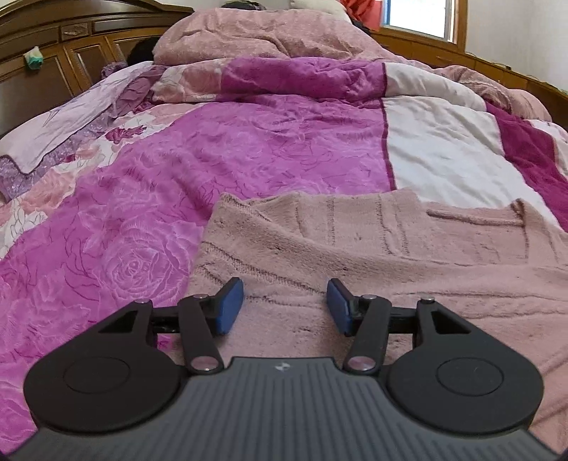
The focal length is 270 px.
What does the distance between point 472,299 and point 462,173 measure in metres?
0.242

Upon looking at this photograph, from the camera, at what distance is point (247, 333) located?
0.429ft

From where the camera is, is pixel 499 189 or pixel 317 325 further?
pixel 499 189

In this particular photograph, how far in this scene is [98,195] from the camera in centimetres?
26.6

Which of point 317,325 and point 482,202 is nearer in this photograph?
point 317,325

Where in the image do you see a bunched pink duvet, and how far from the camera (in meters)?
[258, 37], 0.688 meters

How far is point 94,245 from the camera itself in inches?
8.00

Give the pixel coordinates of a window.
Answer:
(419, 17)

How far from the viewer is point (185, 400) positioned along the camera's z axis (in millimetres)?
45

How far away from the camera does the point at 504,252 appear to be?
0.193 meters

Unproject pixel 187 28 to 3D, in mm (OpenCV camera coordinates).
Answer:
(-353, -708, 733)

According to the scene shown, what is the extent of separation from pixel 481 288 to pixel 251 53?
73.1 centimetres

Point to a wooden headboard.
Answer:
[53, 53]

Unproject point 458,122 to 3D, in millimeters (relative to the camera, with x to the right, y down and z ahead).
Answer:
(366, -211, 442)

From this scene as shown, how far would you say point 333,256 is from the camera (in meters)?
0.179

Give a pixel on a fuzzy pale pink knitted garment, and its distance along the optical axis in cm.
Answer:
(373, 248), 20.2 cm

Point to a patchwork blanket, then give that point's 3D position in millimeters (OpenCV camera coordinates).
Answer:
[248,149], at (-48, -97, 343)

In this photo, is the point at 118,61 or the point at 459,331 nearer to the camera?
the point at 459,331

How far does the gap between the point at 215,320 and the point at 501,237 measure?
0.279 m

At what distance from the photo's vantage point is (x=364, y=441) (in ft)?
0.115

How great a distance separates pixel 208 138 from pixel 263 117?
0.445ft

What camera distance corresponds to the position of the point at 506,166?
0.348m
